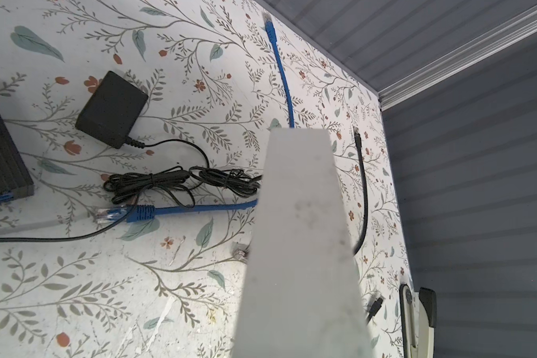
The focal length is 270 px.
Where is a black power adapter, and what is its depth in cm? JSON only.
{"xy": [112, 113], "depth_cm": 22.0}
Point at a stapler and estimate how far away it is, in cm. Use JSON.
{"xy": [418, 333], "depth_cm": 50.1}
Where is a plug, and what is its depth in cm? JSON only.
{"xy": [108, 214], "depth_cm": 21.4}
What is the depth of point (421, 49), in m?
0.640
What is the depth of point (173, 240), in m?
0.256
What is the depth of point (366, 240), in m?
0.504
